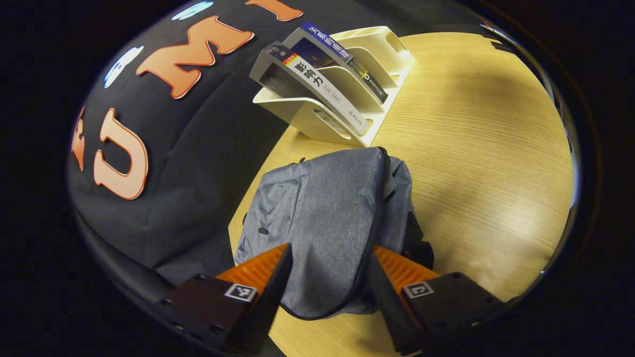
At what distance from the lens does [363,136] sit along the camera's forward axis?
0.315 metres

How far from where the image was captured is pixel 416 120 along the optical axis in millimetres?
238

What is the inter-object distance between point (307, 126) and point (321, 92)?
0.362 ft

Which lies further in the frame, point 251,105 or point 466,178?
point 251,105

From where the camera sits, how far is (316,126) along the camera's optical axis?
31.9 cm

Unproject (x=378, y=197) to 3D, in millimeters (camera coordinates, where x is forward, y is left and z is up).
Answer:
(159, -60, -22)

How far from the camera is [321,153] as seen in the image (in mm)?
404

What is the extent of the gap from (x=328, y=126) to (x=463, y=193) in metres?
0.244

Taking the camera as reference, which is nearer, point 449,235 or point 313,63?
point 449,235

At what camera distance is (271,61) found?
8.09 inches

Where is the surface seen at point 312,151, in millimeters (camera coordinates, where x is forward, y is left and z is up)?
(437, 14, 79)

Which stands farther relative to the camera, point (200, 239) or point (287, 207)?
point (200, 239)

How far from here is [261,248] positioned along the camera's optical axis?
306 mm

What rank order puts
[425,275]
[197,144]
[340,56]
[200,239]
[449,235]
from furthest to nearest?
[200,239] > [197,144] > [340,56] > [449,235] > [425,275]

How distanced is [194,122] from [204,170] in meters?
0.194

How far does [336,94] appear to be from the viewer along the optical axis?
262 millimetres

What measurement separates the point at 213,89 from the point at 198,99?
0.062 m

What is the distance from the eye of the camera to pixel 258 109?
0.555m

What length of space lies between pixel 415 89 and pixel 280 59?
0.271 metres

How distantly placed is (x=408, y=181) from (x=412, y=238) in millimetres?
75

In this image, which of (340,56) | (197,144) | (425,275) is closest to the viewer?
(425,275)

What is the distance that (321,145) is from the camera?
41.9cm

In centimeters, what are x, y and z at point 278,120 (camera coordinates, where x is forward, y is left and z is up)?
(62.5, 15.7, 26.1)
